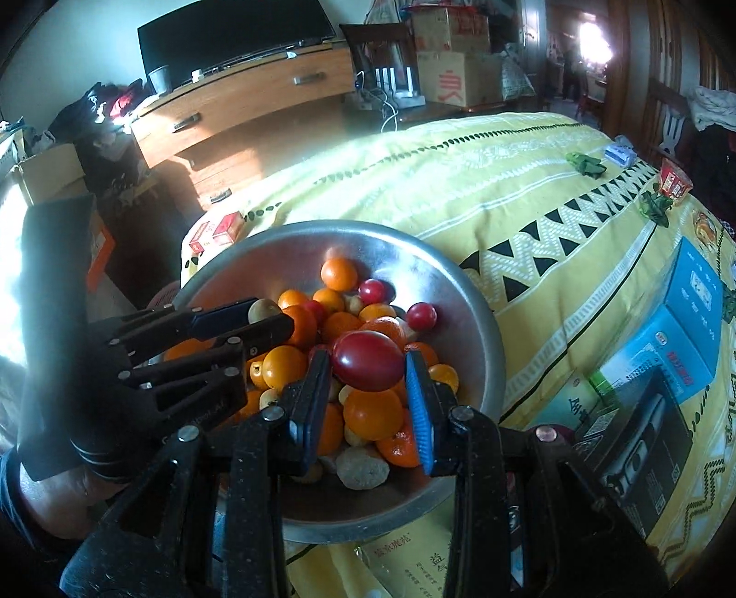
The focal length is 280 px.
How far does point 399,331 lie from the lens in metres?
0.231

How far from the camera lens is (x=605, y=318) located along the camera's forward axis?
259mm

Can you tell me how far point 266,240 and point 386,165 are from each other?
1.123 feet

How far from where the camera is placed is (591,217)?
1.244 feet

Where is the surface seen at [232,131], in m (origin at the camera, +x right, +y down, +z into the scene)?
(-0.498, -0.613, 0.867)

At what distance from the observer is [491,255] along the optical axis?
349mm

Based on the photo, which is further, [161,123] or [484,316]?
[161,123]

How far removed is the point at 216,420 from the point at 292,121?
45.68 inches

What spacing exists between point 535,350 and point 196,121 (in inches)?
40.96

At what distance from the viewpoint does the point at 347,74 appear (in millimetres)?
800

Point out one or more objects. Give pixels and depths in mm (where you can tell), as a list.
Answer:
- steel bowl [465, 318]: 234 mm
- blue box [681, 350]
- red tomato [368, 361]: 109 mm
- black box [644, 428]

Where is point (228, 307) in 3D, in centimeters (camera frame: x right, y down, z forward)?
(-8.9, 1.0, 17.3)

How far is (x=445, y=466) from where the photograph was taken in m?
0.065

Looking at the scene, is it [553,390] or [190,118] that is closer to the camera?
[553,390]

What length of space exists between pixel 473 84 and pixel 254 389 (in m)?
1.684

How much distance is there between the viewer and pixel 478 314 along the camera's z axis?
0.734 ft

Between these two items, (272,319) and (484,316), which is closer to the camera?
(272,319)

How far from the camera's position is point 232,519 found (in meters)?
0.039
